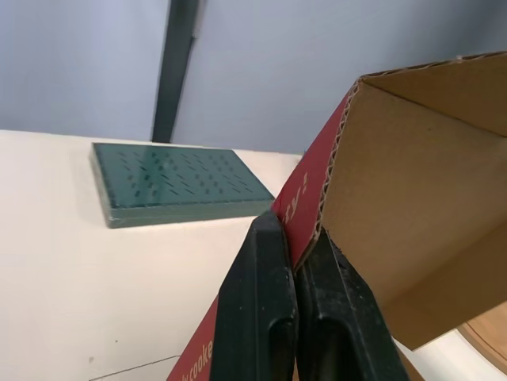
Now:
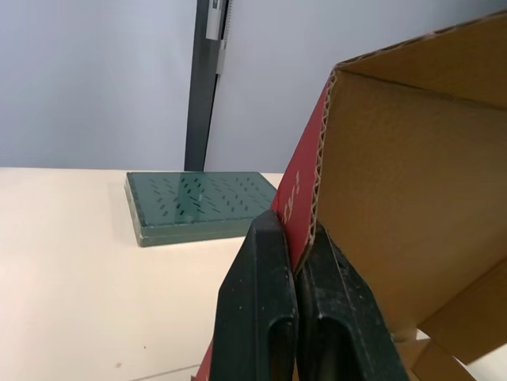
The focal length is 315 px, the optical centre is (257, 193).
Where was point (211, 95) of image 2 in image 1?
[185, 60]
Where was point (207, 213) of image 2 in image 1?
[180, 194]
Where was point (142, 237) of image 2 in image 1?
[113, 219]
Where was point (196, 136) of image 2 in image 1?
[166, 102]
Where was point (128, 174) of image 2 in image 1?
[94, 144]
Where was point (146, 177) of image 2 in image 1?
[115, 149]
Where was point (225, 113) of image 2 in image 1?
[198, 80]
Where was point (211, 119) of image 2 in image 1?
[183, 85]
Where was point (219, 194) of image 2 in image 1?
[192, 173]
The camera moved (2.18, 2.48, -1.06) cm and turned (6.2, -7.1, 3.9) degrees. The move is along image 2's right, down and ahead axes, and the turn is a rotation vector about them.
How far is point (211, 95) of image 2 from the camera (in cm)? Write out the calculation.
In image 1: (185, 60)
Lens distortion: small
With the camera's turn undone = (185, 60) rotated by (-6.2, 7.1, -3.9) degrees = (220, 104)
Shift in x = 220 − 211 = 9 px, too small to triangulate
Estimated depth ≈ 76.7 cm
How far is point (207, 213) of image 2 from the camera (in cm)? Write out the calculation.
In image 1: (180, 194)
Lens distortion: small
With the camera's turn undone = (180, 194) rotated by (-6.2, 7.1, -3.9) degrees = (221, 232)
Shift in y = 232 − 213 = 19 px
Pixels from centre = 232 − 193 = 39 px
Depth = (focal length × move down − pixels from centre × move ahead) ÷ shift = (315 × 2.48 − 39 × (-1.06)) ÷ 19 = (781.2 − (-41.34)) ÷ 19 = 822.54 ÷ 19 = 43.3 cm
